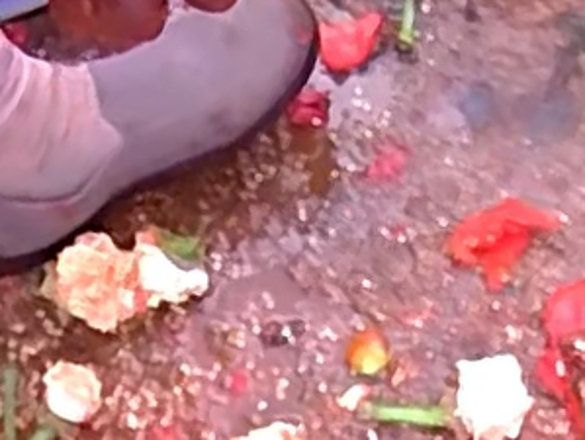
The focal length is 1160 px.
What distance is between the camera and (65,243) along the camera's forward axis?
64.3cm

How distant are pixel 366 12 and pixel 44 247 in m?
0.244

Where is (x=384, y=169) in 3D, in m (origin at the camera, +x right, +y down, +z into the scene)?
(0.054, -0.030, 0.682)

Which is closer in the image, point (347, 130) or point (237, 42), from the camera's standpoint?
point (237, 42)

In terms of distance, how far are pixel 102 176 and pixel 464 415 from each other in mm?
225

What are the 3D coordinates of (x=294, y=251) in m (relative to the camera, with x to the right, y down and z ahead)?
(0.001, 0.018, 0.664)

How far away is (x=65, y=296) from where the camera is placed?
62.7 cm

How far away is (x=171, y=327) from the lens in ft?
2.150

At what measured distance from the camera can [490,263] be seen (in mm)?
642

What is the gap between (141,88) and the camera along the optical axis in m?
0.618

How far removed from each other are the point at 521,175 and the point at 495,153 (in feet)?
0.066

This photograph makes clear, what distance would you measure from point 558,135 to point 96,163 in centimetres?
26.7

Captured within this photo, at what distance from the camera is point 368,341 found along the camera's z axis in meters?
0.629

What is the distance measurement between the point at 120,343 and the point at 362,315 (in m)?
0.137

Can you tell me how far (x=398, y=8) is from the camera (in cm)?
72.0

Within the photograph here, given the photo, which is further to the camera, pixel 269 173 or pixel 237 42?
pixel 269 173

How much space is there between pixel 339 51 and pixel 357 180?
0.086 meters

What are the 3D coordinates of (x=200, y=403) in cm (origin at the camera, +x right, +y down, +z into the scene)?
(-5.0, 10.0, 63.7)

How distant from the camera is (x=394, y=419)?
613 millimetres

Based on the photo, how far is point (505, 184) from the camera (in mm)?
669
